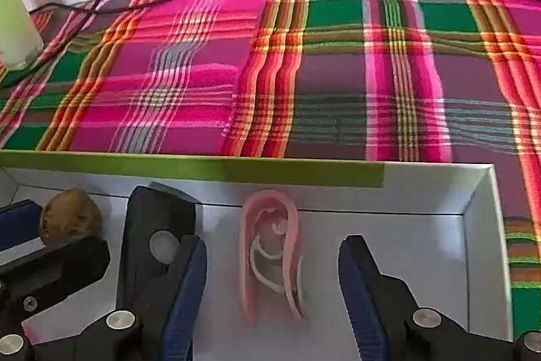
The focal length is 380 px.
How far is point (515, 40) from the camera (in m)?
0.194
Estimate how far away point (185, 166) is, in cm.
14.3
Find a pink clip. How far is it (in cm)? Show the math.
Location: (272, 209)
Edge pixels: (240, 257), (297, 254)
Size in the image = sqrt((297 - 240)**2 + (257 - 254)**2) = 57 px
True size ~ 2.0 cm
Distance from the camera = focal length * true size / size in the image = 380 * 2.0 / 57 = 13.3 cm
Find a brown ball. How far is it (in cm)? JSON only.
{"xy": [69, 214], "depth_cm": 15.1}
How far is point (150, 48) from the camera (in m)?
0.246
